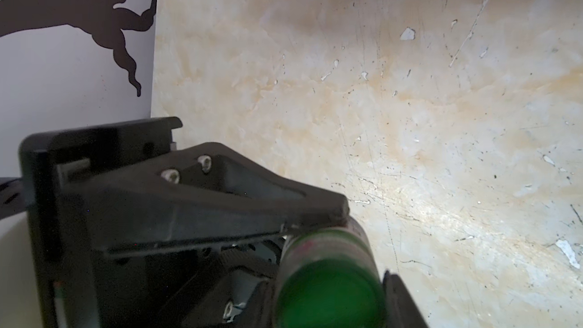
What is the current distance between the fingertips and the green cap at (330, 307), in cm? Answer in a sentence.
The distance from the fingertips to the green cap at (330, 307) is 1.1cm.
